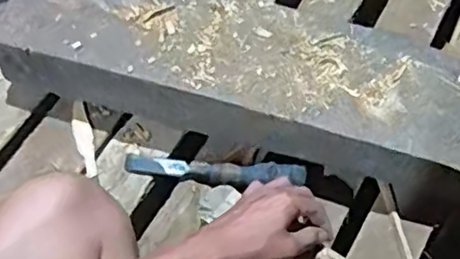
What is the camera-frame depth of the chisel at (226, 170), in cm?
62.9
